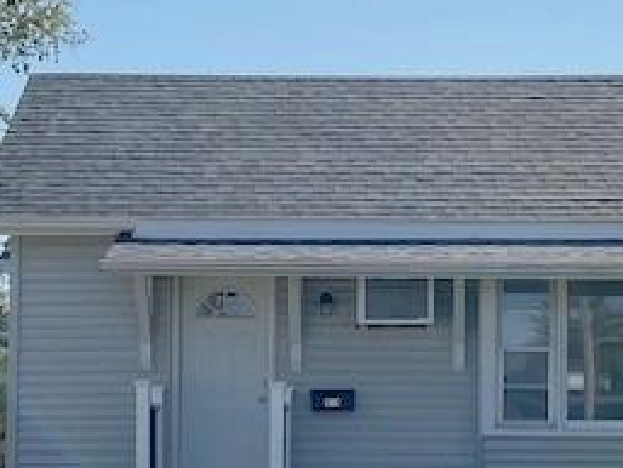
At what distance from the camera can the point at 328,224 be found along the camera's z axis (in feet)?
52.6

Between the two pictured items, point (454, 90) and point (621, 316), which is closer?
point (621, 316)

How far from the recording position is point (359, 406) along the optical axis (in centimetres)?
1566

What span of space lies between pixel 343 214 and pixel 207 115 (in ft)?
8.08

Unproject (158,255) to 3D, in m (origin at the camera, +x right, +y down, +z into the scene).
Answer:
(-1.36, 0.20, 15.20)

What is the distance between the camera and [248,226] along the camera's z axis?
52.5 feet

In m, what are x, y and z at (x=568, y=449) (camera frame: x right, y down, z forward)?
(2.31, 1.94, 15.20)

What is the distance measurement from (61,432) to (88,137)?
311 centimetres

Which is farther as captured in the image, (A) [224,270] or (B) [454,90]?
(B) [454,90]

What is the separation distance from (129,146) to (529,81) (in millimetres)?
4429

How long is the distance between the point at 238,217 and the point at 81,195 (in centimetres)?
151

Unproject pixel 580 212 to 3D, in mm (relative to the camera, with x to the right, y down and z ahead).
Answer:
(2501, -202, 15835)

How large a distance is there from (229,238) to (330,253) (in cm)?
115

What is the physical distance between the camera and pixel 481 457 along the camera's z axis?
15286 millimetres

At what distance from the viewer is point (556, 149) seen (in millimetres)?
16971

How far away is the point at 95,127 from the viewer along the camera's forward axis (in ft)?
57.4

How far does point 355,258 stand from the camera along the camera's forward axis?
15.0 metres

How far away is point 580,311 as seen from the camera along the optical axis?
50.5ft

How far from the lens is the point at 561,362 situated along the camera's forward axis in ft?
50.3

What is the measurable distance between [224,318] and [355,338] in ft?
4.33
